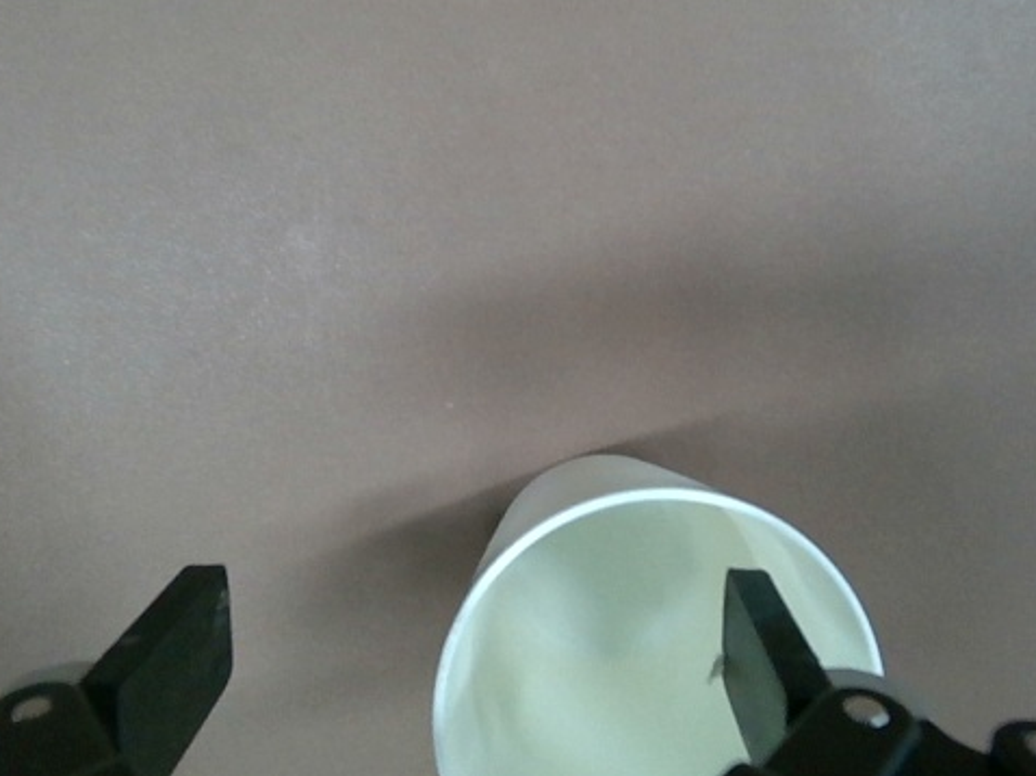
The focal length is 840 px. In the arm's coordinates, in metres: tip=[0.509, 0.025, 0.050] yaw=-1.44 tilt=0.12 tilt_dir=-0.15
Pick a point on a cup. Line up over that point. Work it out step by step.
Cup: pixel (577, 679)
Spot straight below the gripper: (476, 615)
Error right in the picture ≈ 0.023 m
Error up in the picture ≈ -0.032 m
Picture right, in the arm's axes = (cos(yaw), sin(yaw)) = (cos(-1.44), sin(-1.44)) = (0.130, -0.991)
Picture up, in the arm's axes = (-sin(yaw), cos(yaw)) = (0.991, 0.130)
Move = error right × picture right + error up × picture up = 0.023 × (0.130, -0.991) + (-0.032) × (0.991, 0.130) = (-0.029, -0.027) m
Goal = tip + move = (0.509, 0.025) + (-0.029, -0.027) = (0.480, -0.002) m
Distance to move = √((-0.029)² + (-0.027)²) = 0.040 m
Lined up to begin with (within 0.02 m)? 0.040 ≥ 0.02, so no
